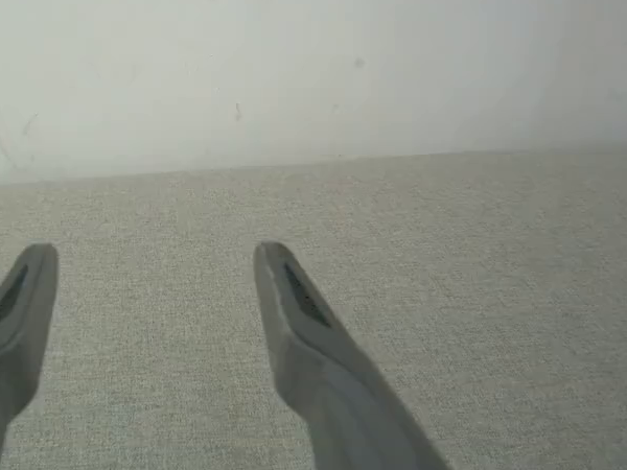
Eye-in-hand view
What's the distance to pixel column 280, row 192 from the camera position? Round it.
About 0.41 m.
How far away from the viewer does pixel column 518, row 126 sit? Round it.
Roughly 0.66 m from the viewpoint.
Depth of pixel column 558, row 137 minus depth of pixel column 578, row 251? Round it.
Something like 0.31 m.
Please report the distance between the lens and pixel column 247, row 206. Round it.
Pixel column 247, row 206 sits about 0.38 m away.
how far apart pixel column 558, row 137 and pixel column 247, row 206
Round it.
~0.45 m
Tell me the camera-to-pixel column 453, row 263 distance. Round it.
Looks like 0.35 m.
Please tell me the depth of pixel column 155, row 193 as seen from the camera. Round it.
It's 0.39 m away.
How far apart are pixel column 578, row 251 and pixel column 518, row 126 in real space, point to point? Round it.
Approximately 0.32 m.
